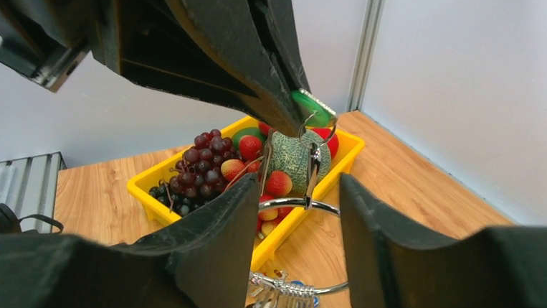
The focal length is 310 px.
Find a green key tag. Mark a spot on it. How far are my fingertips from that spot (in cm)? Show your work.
Where the fingertips would meet: at (287, 182), depth ≈ 14.9 cm
Green key tag: at (312, 106), depth ≈ 12.1 cm
Forward = object depth − fingertip depth = 12.1 − 14.9 = -2.8 cm
Right of the fingertips ≈ 1.1 cm
Down from the fingertips ≈ -3.3 cm
Distance = √(forward² + right² + down²) = √((-2.8)² + 1.1² + (-3.3)²) = 4.5 cm
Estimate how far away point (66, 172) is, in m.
0.56
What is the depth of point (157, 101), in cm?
63.7
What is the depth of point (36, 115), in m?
0.55
